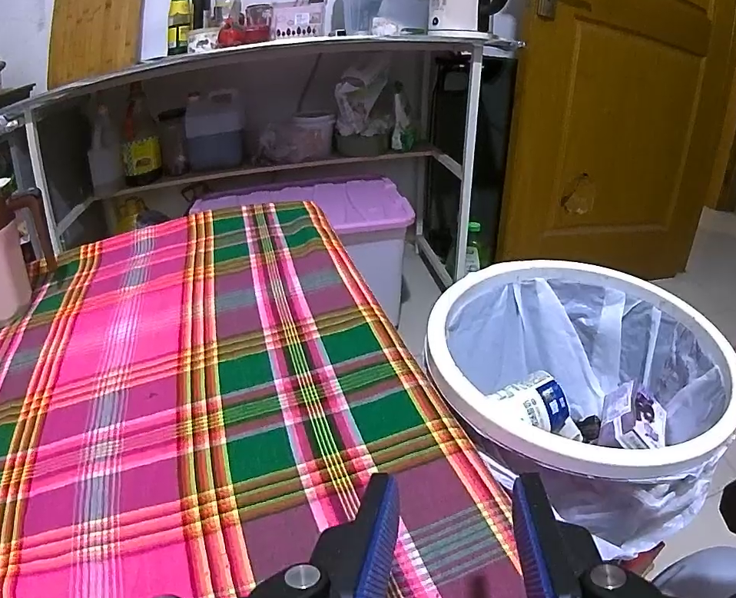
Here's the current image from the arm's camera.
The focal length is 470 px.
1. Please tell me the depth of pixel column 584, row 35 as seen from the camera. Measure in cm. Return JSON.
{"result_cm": 95.7}
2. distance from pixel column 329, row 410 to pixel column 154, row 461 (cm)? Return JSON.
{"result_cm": 11.2}
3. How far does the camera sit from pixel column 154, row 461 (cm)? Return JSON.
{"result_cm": 24.4}
